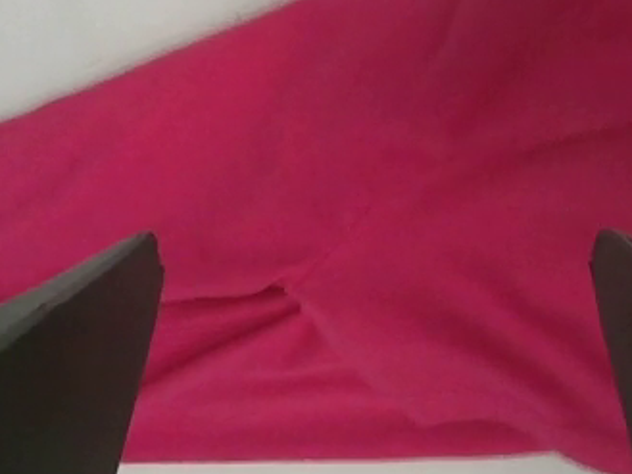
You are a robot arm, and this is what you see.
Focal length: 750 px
[request] Guess how far the spot at column 66, row 321 is from the lens. (Unit: mm) Format: JSON
[reply] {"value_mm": 112}
[request] If I drew a straight line from the spot at column 458, row 91 to the spot at column 41, row 304, how long would it be, in mm? Format: JSON
[reply] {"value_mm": 191}
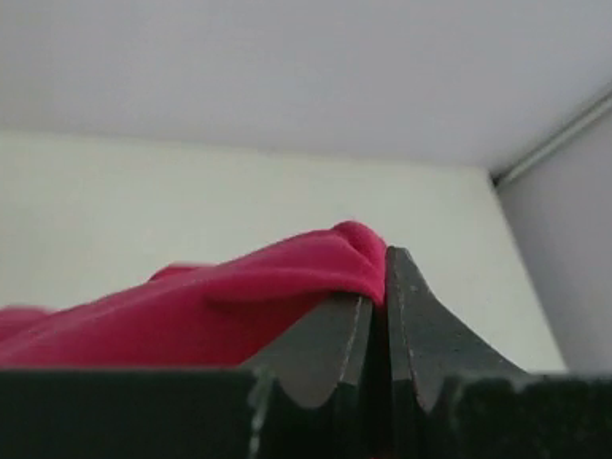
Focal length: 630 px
[request] Guess how far the spot at column 606, row 3 is from the lens. (Unit: mm) Format: JSON
[reply] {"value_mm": 675}
[request] If I drew a straight line from the spot at column 606, row 3 to the spot at column 147, row 270, how long would it be, in mm? Format: JSON
[reply] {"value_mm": 586}
